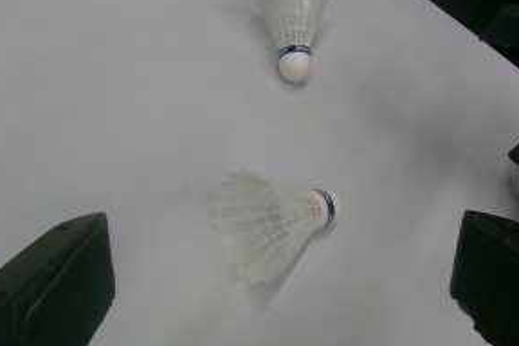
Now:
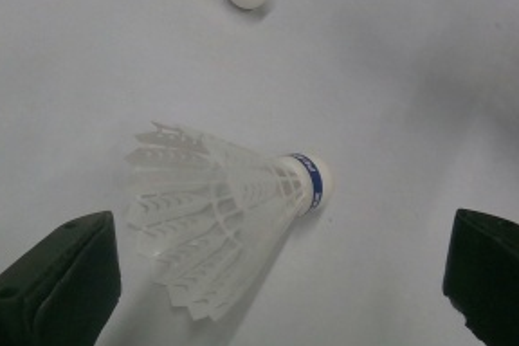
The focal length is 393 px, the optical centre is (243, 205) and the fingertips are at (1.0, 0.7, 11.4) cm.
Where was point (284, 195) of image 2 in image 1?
[310, 216]
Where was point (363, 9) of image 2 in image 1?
[378, 82]
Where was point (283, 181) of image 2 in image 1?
[310, 206]
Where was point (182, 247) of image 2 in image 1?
[245, 242]
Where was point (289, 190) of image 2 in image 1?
[313, 212]
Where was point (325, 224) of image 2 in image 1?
[335, 235]
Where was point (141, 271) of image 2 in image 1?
[220, 254]
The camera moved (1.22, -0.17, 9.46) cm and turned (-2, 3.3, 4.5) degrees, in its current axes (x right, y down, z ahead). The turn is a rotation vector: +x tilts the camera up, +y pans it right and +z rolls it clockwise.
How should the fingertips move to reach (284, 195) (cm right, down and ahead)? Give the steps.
Match in image 1: (310, 216)
Lens distortion: small
Without the rotation = (310, 216) rotated by (2, -3.3, -4.5) degrees = (287, 198)
Shift in x = 287 − 284 = 3 px, too small to triangulate
Depth by eye ≈ 14.3 cm
Right of the camera = (x − centre x) × depth ÷ focal length = (284 − 243) × 14.3 ÷ 393 = 1.5 cm
Down from the camera = (y − centre y) × depth ÷ focal length = (195 − 205) × 14.3 ÷ 393 = -0.4 cm
From the fingertips = (right, down, depth) − fingertips = (1.5, -0.4, 14.3) − (1.0, 0.7, 11.4) = (0.5, -1.1, 2.9) cm
If I closed now, would that point be between the fingertips? no
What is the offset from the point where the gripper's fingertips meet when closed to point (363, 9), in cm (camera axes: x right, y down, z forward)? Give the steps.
Match in image 1: (378, 82)
Lens distortion: small
Without the rotation = (378, 82) rotated by (2, -3.3, -4.5) degrees = (344, 60)
Shift in y = 60 − 9 = 51 px
Pixels from centre = 60 − 205 = -145 px
Depth = (focal length × move down − pixels from centre × move ahead) ÷ shift = (393 × (-0.17) − (-145) × 9.46) ÷ 51 = (-66.81 − (-1371.7)) ÷ 51 = 1304.89 ÷ 51 = 25.6 cm
Right of the camera = (x − centre x) × depth ÷ focal length = (363 − 243) × 25.6 ÷ 393 = 7.8 cm
Down from the camera = (y − centre y) × depth ÷ focal length = (9 − 205) × 25.6 ÷ 393 = -12.8 cm
From the fingertips = (right, down, depth) − fingertips = (7.8, -12.8, 25.6) − (1.0, 0.7, 11.4) = (6.8, -13.5, 14.2) cm
If I closed now, would that point be between the fingertips? no
